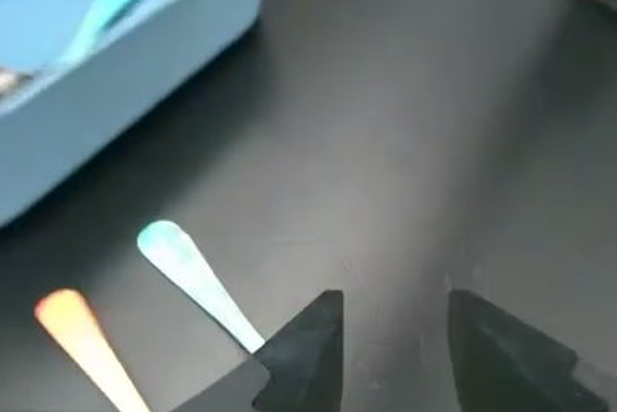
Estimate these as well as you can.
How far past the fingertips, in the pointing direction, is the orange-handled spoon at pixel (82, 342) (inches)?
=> Close to 3.3 inches.
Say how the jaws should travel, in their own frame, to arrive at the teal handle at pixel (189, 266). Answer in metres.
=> The hand-frame displacement from the fingertips to the teal handle at pixel (189, 266) is 0.083 metres to the left, 0.047 metres down and 0.122 metres forward.
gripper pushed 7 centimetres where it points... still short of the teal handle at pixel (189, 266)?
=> yes
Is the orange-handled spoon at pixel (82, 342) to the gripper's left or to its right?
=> Should be left.
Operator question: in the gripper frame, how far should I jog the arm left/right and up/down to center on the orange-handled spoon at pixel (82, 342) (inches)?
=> To center the orange-handled spoon at pixel (82, 342) on the tool axis, the gripper moves 4.6 inches to the left and 2.5 inches down.
